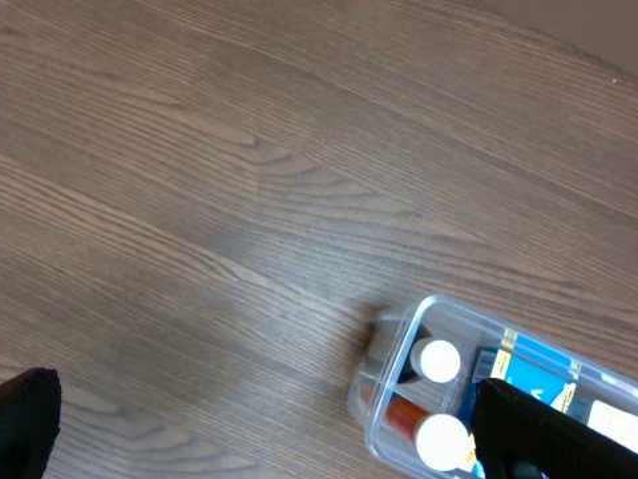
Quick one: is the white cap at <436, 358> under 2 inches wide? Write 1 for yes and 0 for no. 1
